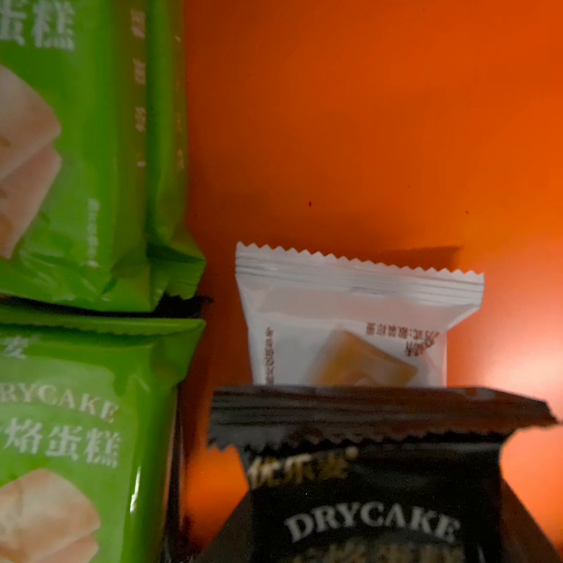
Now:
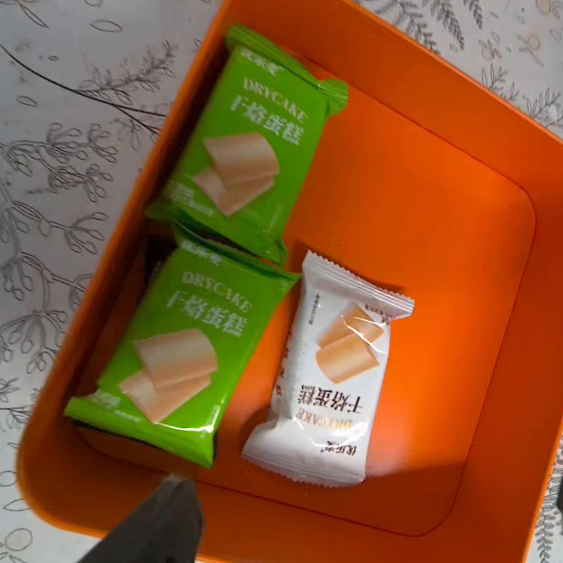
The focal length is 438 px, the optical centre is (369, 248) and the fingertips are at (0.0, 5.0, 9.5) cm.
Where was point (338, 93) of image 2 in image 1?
out of view
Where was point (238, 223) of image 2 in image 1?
[35, 262]
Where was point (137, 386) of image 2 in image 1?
out of view
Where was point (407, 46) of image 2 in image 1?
out of view
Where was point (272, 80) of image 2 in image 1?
out of view
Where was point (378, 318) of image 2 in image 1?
[398, 345]
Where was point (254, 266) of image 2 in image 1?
[95, 332]
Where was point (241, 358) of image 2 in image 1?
[129, 501]
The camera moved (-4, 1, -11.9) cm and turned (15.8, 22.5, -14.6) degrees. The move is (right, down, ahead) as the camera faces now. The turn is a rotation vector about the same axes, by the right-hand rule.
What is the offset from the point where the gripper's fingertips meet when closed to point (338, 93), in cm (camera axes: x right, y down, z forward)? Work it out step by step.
Same point in image 1: out of view, so can't triangulate
Estimated depth ≈ 18.6 cm
Right of the camera ≈ -1.3 cm
Down from the camera ≈ -6.2 cm
From the fingertips = (right, down, depth) - fingertips = (-1.3, -6.2, 18.6) - (0.0, 5.0, 9.5) = (-1.3, -11.2, 9.1) cm
Between the fingers? no
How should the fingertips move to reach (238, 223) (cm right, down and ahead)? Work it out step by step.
Same point in image 1: (35, 262)
Lens distortion: small
Without the rotation = (35, 262) rotated by (-15.8, -22.5, 14.6) degrees = (-406, 261)
Parallax in x = -406 - 238 = -644 px
Pixels from centre = -406 - 369 = -775 px
Depth = (focal length × move right - pixels from centre × move ahead) / parallax = (438 × (-4) - (-775) × (-11.9)) / (-644) = (-1752 - 9222.5) / (-644) = -10974.5 / (-644) = 17.0 cm
Right of the camera = (x - centre x) × depth / focal length = (238 - 369) × 17.0 / 438 = -5.1 cm
Down from the camera = (y - centre y) × depth / focal length = (223 - 248) × 17.0 / 438 = -1.0 cm
From the fingertips = (right, down, depth) - fingertips = (-5.1, -1.0, 17.0) - (0.0, 5.0, 9.5) = (-5.1, -6.0, 7.5) cm
Between the fingers? no
